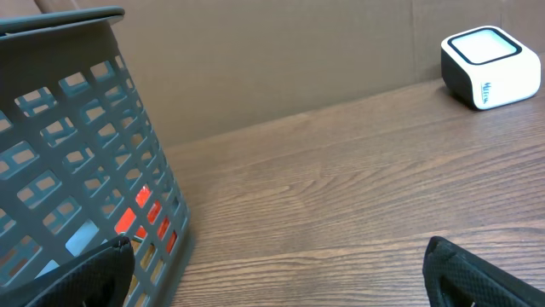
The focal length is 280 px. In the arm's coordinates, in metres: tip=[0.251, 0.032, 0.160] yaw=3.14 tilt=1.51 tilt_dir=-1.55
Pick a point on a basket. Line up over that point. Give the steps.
Basket: at (89, 188)
Spot straight below the gripper: below the picture
Offset right in the picture: about -0.146 m
Offset up in the picture: about 0.101 m
Picture right, in the arm's axes = (cos(yaw), sin(yaw)) = (cos(3.14), sin(3.14)) = (-1.000, 0.002)
Picture up, in the arm's axes = (-sin(yaw), cos(yaw)) = (-0.002, -1.000)
Move = offset right * picture right + offset up * picture up = -0.146 * (-1.000, 0.002) + 0.101 * (-0.002, -1.000) = (0.146, -0.101) m
New position = tip + move = (0.251, 0.032) + (0.146, -0.101) = (0.397, -0.069) m
Distance to move = sqrt(0.146^2 + (-0.101)^2) = 0.178 m
Lined up to begin with (within 0.02 m)? 0.178 >= 0.02, so no
